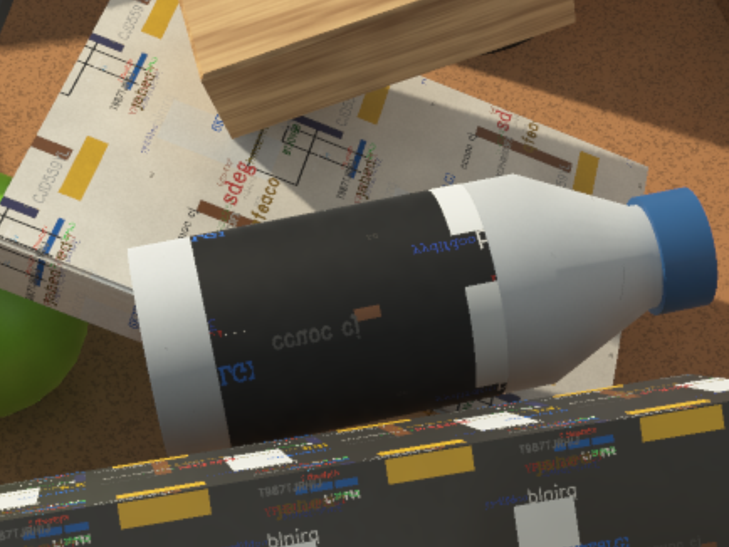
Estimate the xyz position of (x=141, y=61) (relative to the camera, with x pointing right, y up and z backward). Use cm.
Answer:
(-6.4, 6.1, -45.0)

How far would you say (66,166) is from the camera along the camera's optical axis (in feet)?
1.374

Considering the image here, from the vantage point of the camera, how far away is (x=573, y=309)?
365 millimetres

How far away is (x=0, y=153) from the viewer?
0.538 meters

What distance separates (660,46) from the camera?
0.588 m

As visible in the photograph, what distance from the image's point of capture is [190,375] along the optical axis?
1.155 ft

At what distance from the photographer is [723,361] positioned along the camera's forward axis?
0.495 meters

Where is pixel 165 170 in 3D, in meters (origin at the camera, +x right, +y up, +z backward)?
(-0.055, 0.028, -0.428)

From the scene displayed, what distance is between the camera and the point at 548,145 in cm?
48.0

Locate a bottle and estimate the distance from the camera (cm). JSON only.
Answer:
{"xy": [403, 304], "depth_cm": 35.7}

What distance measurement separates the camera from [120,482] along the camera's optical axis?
0.314 metres
